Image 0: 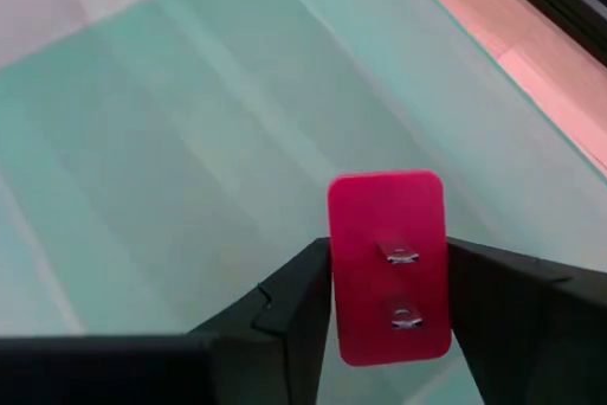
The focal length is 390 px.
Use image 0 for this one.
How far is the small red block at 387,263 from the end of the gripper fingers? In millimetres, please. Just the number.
13
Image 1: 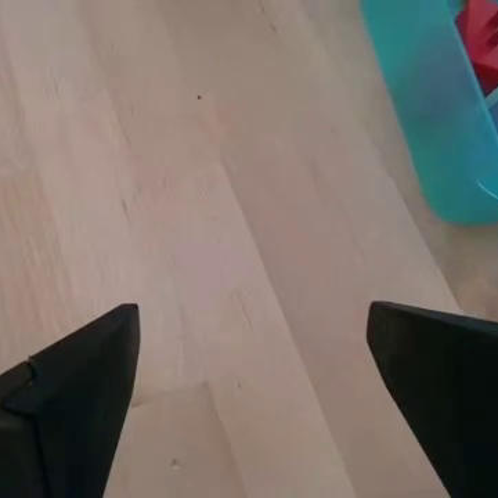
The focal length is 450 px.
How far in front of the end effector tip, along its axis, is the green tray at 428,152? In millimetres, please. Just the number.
157
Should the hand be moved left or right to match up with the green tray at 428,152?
right
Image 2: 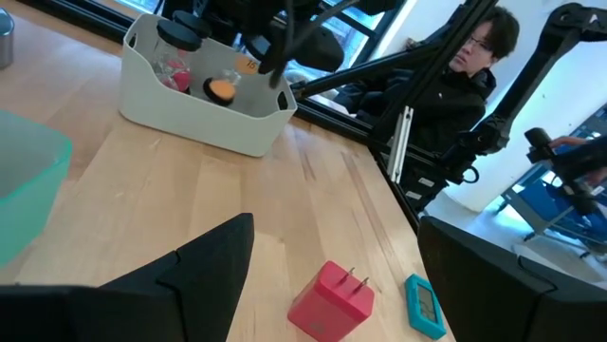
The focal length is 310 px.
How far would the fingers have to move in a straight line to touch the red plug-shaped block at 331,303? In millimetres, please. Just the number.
141
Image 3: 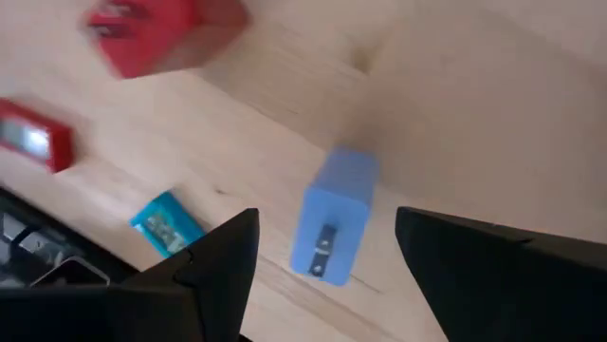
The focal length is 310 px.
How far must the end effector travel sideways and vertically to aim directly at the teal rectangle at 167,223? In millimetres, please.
106 to the left, 55 down
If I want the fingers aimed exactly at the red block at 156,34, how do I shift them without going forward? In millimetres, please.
67 to the left, 63 up
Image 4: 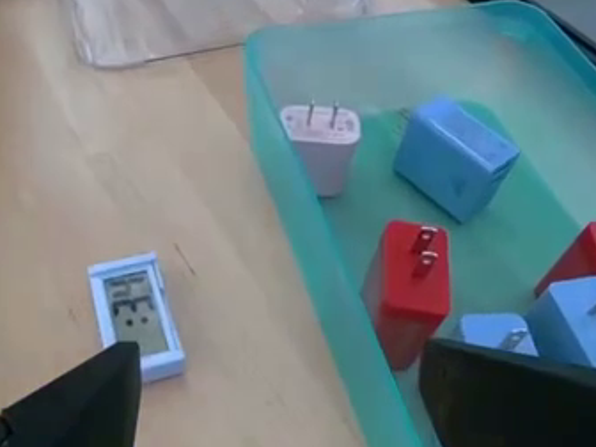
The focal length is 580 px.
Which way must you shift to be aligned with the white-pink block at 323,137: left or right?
right
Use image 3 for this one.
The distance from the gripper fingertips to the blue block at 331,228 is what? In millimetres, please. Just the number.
18
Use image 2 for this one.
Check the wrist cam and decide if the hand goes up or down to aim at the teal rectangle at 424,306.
down
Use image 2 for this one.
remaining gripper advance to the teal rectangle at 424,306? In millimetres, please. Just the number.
165
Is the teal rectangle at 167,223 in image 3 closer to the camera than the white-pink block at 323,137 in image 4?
Yes
